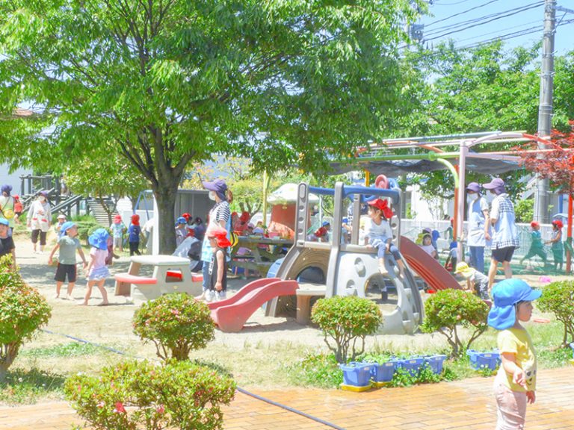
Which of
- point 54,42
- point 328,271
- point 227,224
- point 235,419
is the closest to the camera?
point 235,419

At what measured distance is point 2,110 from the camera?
1638 centimetres

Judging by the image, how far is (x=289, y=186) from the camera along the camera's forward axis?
1964 centimetres

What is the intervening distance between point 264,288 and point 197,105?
20.0 feet

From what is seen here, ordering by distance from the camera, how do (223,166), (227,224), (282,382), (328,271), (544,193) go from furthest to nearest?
(223,166)
(544,193)
(227,224)
(328,271)
(282,382)

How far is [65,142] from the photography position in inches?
620

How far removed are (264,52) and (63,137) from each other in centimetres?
421

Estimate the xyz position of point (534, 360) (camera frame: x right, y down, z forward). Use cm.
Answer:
(150, 88, 501)

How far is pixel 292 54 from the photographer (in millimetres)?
15883

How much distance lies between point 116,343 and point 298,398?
2983mm

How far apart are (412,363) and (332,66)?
8.55m

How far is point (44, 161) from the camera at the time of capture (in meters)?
16.7

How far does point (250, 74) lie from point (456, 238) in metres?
5.67

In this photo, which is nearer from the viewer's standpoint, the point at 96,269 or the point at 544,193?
the point at 96,269

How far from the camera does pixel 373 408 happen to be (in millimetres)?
6648

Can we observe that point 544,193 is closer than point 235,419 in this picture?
No

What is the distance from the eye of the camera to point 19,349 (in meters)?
8.66

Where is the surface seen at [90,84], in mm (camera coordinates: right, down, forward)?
(-3971, -2630, 16656)

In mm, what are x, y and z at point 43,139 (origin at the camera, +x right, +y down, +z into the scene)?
(-4946, -1542, 16797)

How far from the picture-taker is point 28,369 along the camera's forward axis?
763 centimetres

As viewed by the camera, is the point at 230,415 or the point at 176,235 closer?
the point at 230,415

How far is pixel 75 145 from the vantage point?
51.5ft

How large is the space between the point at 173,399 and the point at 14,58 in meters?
12.7
